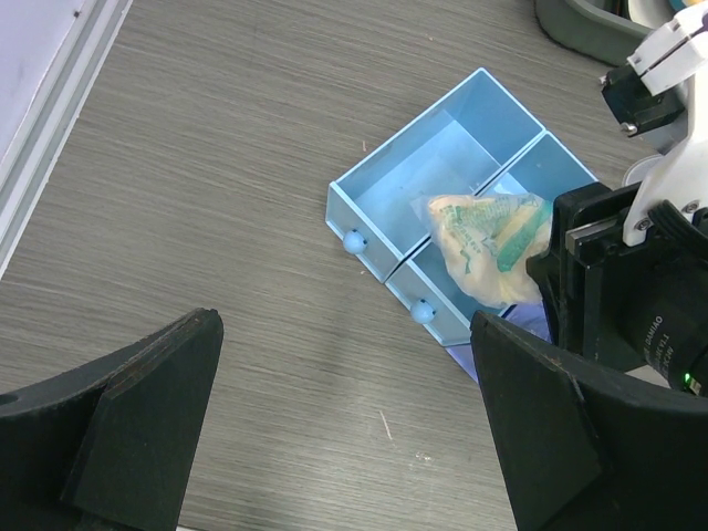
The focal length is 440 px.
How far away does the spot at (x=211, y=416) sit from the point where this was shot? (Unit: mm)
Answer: about 326 mm
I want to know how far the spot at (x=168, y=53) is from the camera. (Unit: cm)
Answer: about 39.2 cm
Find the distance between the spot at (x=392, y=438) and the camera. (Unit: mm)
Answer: about 341 mm
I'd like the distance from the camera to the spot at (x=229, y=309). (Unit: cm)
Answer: about 34.7 cm
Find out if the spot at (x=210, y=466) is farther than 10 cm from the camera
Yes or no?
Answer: yes
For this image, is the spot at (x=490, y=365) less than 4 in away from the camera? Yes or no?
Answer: no
